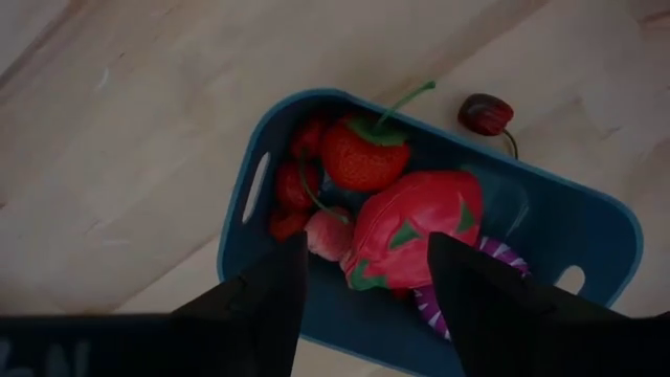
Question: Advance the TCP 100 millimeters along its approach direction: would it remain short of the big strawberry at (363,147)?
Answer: No

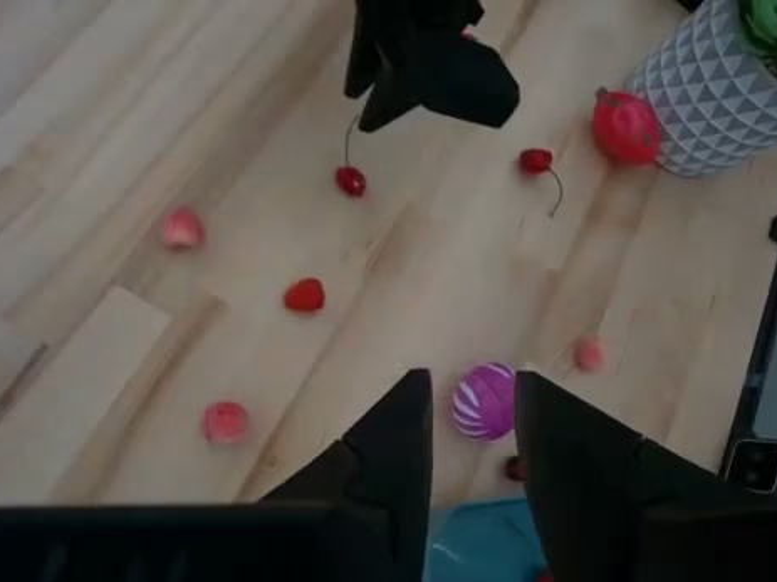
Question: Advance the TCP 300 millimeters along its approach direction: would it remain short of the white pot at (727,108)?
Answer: Yes

